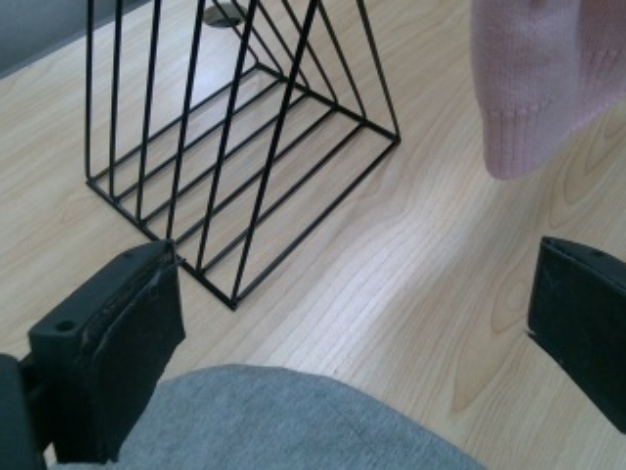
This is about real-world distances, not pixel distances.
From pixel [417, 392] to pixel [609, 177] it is 9.2 inches.
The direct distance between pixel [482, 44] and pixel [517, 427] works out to 7.9 inches.
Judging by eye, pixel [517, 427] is 9.1 inches from the camera.
